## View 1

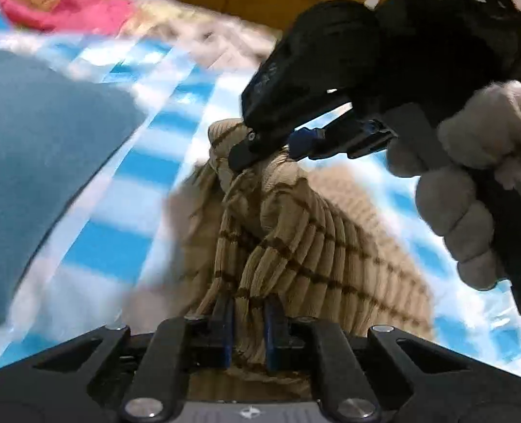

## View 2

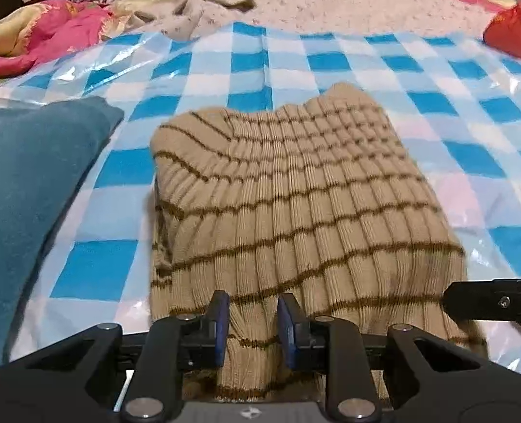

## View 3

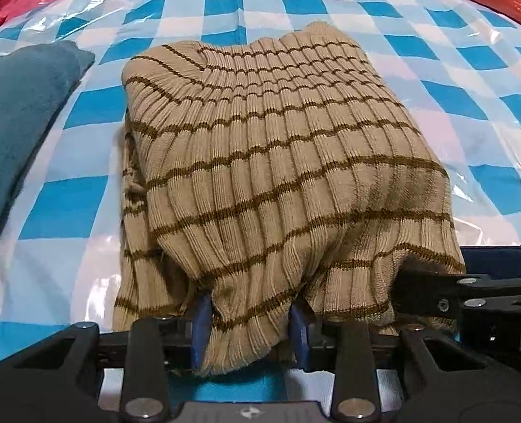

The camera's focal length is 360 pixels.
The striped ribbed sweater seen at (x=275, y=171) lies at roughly 155 millimeters from the camera.
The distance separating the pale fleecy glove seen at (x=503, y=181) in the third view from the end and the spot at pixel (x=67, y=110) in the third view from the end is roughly 294 millimeters.
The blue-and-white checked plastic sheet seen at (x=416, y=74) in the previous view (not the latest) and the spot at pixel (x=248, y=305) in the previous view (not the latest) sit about 433 millimeters from each other.
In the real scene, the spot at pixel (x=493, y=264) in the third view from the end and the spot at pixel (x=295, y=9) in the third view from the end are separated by 2339 millimeters, point to point.
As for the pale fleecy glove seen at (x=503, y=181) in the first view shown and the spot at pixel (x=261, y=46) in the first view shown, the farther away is the spot at pixel (x=261, y=46) in the first view shown.
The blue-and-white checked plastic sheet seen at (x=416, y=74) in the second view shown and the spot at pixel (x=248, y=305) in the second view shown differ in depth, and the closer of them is the spot at pixel (x=248, y=305) in the second view shown.
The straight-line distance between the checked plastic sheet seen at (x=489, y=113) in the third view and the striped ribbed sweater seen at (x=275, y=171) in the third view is 284 millimeters.
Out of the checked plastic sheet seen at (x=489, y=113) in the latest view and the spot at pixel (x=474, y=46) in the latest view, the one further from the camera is the spot at pixel (x=474, y=46) in the latest view.
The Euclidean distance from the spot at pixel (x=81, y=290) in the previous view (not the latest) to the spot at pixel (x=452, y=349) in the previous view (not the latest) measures 223 millimeters.
